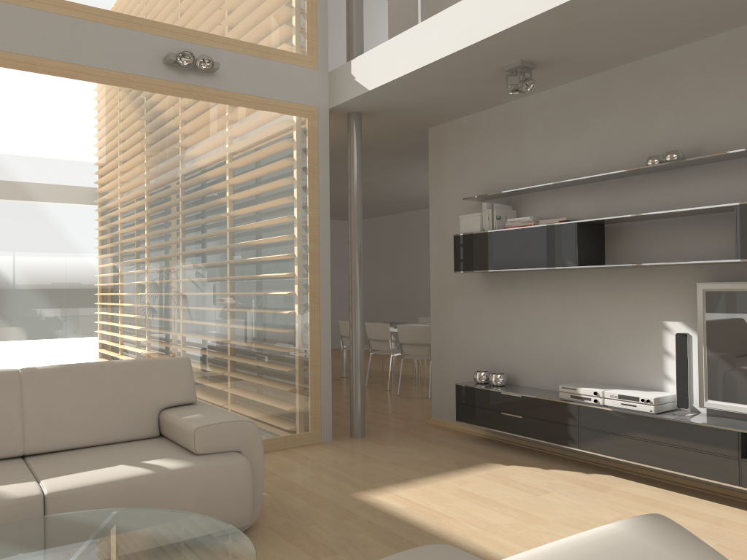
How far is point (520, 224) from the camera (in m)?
4.763
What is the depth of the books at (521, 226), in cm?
476.4
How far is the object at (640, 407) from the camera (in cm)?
405.6
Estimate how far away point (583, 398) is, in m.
4.317
